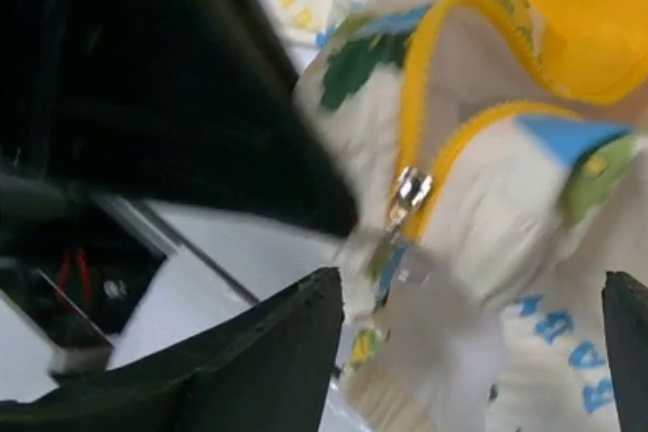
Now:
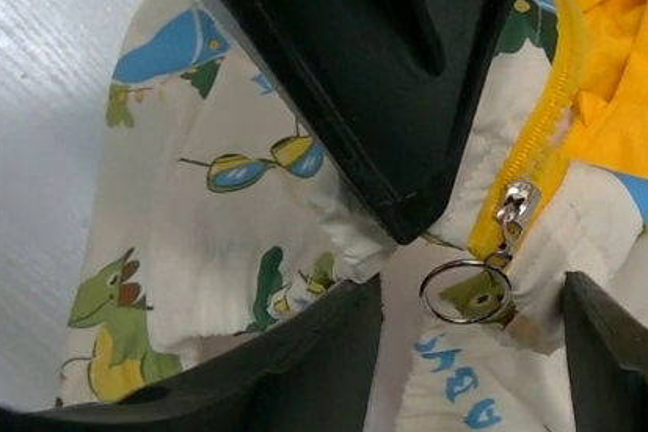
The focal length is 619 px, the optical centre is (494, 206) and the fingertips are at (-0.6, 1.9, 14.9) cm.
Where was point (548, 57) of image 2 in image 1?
[400, 67]
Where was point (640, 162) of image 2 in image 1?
out of view
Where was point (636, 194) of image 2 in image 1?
[558, 143]
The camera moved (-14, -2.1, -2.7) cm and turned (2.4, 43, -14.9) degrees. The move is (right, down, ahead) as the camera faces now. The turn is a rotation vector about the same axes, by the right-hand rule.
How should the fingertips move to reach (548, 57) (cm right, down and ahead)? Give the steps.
In image 1: (400, 67)
Lens distortion: small
Without the rotation = (400, 67) rotated by (-2.4, -43, 14.9) degrees = (-197, -85)
Parallax in x = -197 - 548 = -745 px
Pixels from centre = -197 - 494 = -691 px
Depth = (focal length × move right - pixels from centre × move ahead) / parallax = (619 × (-14) - (-691) × (-2.7)) / (-745) = (-8666 - 1865.7) / (-745) = -10531.7 / (-745) = 14.1 cm
Right of the camera = (x - centre x) × depth / focal length = (548 - 494) × 14.1 / 619 = 1.2 cm
Down from the camera = (y - centre y) × depth / focal length = (57 - 206) × 14.1 / 619 = -3.4 cm
From the fingertips = (right, down, depth) - fingertips = (1.2, -3.4, 14.1) - (-0.6, 1.9, 14.9) = (1.8, -5.3, -0.8) cm
Would the fingertips close on that exact spot? no
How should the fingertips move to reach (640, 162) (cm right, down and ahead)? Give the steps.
In image 1: out of view, so can't triangulate
Estimated depth ≈ 35.1 cm
Right of the camera = (x - centre x) × depth / focal length = (640 - 494) × 35.1 / 619 = 8.3 cm
Down from the camera = (y - centre y) × depth / focal length = (162 - 206) × 35.1 / 619 = -2.5 cm
From the fingertips = (right, down, depth) - fingertips = (8.3, -2.5, 35.1) - (-0.6, 1.9, 14.9) = (8.9, -4.4, 20.2) cm
Would the fingertips close on that exact spot? no
